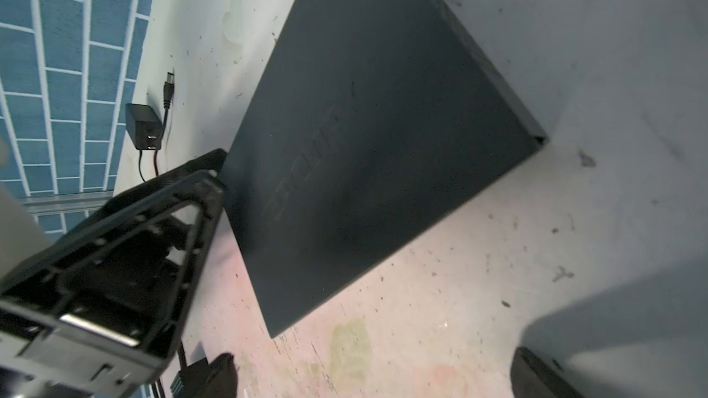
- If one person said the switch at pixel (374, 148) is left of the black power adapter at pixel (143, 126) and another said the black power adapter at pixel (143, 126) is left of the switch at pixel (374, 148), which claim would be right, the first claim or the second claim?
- The second claim
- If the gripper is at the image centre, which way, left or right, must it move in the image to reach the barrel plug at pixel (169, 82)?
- Left
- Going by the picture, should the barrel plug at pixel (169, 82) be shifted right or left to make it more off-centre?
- Left
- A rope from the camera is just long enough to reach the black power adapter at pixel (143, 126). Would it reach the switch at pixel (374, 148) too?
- Yes
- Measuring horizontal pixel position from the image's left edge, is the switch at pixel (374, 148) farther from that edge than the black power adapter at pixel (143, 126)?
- Yes
